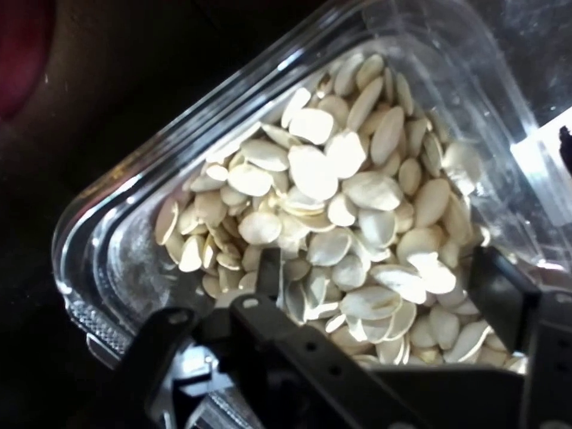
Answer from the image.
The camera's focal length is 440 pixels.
From this vantage point, how far off is the point at <26, 307>? Tell me briefly. Answer: 8 inches, roughly.
Hey, which is nearer the camera, the point at <223, 24> or the point at <128, 384>? Tell me briefly. Answer: The point at <128, 384>, it seems.
Can you tell me whether the point at <372, 207> or the point at <493, 83> is closer to the camera? Tell me briefly. Answer: Looks like the point at <372, 207>.
What distance is the point at <54, 139> from the camera at? Tell me briefly. Answer: 7 inches.
For this image, determine the depth of the point at <323, 152>. Answer in a sentence. Answer: It's about 6 inches away.
Checking: how far is the point at <223, 24> from the point at <26, 307>? Tell me briefly. Answer: Roughly 6 inches.
